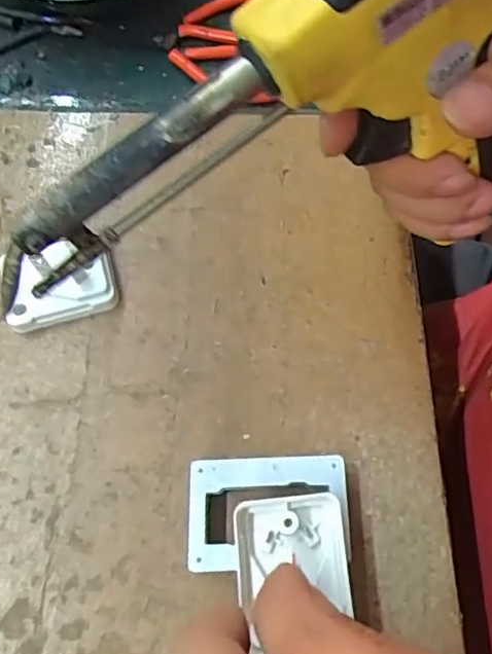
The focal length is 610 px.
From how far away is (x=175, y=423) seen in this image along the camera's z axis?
269 millimetres

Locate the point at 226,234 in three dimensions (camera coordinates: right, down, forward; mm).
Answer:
(-9, -46, 299)

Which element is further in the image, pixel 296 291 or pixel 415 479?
pixel 296 291

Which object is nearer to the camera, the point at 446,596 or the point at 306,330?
the point at 446,596

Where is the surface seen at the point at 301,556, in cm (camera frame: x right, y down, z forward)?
(2.1, 8.3, 23.2)

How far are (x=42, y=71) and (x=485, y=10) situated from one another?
0.251 m

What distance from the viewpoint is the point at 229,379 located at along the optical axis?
27.6 cm

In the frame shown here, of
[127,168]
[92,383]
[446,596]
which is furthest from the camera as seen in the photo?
[92,383]

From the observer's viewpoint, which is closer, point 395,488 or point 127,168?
point 127,168

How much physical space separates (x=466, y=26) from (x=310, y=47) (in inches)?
2.40

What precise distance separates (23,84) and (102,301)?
147 mm

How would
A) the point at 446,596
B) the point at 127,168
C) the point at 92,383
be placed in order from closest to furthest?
the point at 127,168, the point at 446,596, the point at 92,383

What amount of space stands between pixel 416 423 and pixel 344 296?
0.066 meters

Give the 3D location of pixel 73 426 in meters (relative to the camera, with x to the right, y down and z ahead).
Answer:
(-0.072, 0.041, 0.269)

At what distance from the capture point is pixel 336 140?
207 mm

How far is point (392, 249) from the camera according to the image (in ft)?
0.965

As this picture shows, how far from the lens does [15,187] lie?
0.309 meters

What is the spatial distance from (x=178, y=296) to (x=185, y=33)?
6.44 inches

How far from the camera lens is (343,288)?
288 mm

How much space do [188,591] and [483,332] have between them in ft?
0.724

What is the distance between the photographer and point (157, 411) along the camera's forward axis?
0.271 metres

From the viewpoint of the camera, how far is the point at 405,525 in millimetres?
253

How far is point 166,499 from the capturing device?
0.846 feet
